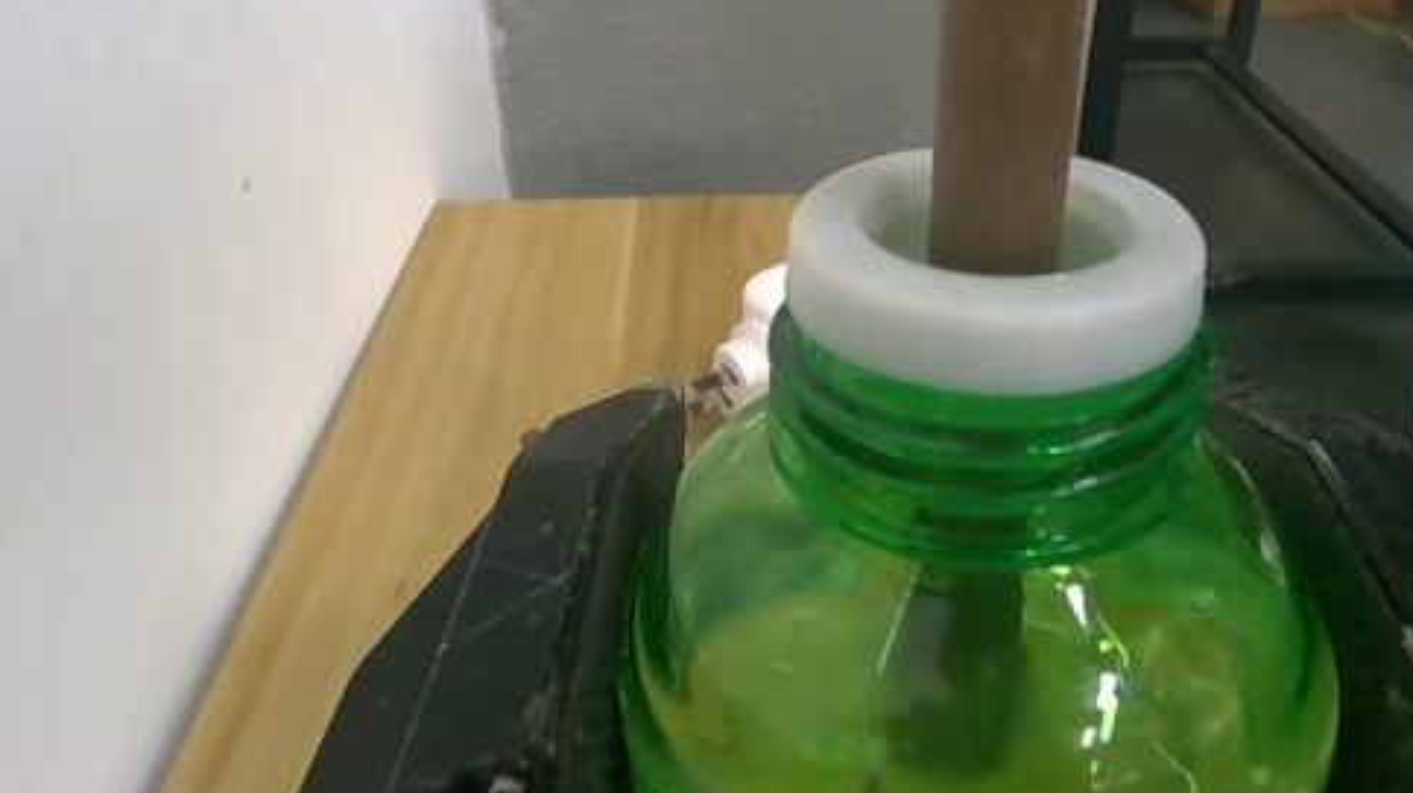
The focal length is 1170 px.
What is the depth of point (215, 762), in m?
0.282
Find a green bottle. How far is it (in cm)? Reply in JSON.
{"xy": [1010, 522], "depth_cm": 6.3}
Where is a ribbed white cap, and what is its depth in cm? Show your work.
Position in the image: (1095, 323)
Opposite edges: (787, 260), (1204, 289)
Size in the image = sqrt((1204 - 787)**2 + (289 - 260)**2) = 418 px
Real size ~ 2.3 cm
Distance = focal length * real size / size in the image = 1170 * 2.3 / 418 = 6.4 cm
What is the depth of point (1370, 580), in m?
0.065
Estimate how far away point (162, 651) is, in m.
0.302
